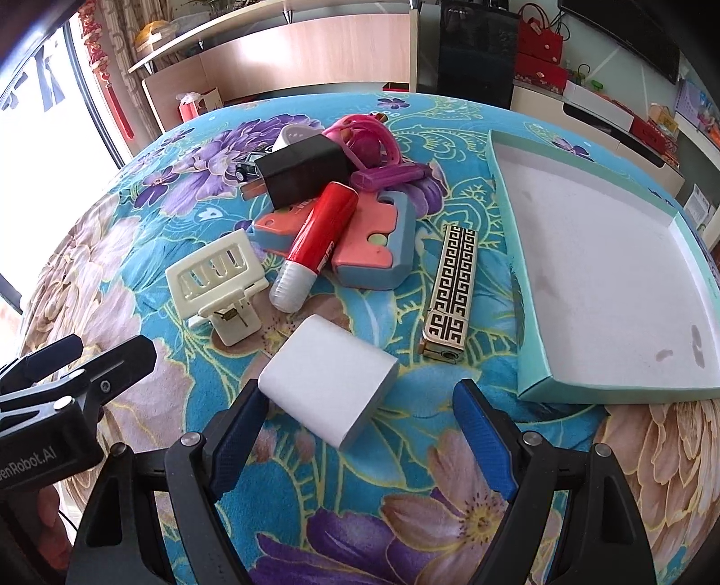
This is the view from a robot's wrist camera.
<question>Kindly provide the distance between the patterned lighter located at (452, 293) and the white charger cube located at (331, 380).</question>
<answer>0.070 m</answer>
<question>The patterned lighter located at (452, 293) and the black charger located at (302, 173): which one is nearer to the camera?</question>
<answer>the patterned lighter</answer>
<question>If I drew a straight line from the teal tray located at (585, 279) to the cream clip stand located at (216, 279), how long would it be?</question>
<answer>0.225 m</answer>
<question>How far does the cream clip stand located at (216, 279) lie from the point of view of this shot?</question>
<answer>0.129 m</answer>
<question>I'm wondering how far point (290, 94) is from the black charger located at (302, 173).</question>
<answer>1.698 m</answer>
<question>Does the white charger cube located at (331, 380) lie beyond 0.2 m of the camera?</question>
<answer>no</answer>
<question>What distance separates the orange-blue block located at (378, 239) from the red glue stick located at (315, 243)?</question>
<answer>0.034 m</answer>
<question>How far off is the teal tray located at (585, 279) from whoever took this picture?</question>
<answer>0.138 m</answer>
